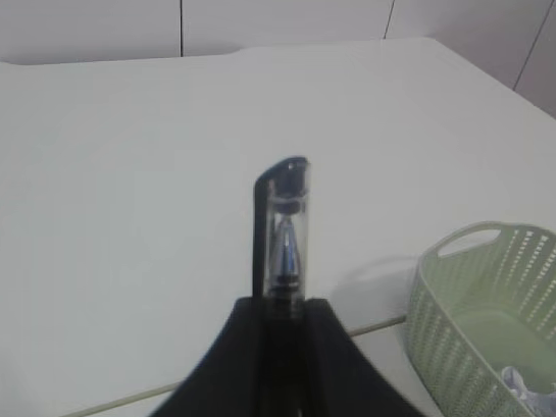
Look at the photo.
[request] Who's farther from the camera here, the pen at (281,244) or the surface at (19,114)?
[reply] The surface at (19,114) is further away.
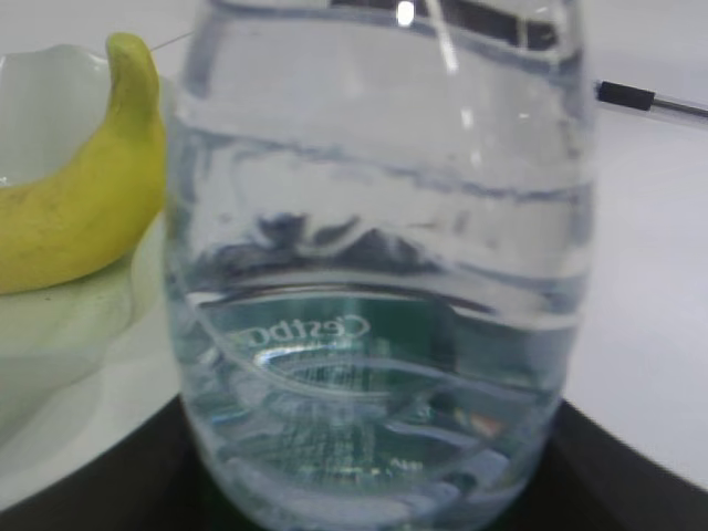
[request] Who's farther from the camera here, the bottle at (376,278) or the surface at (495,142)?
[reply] The surface at (495,142) is further away.
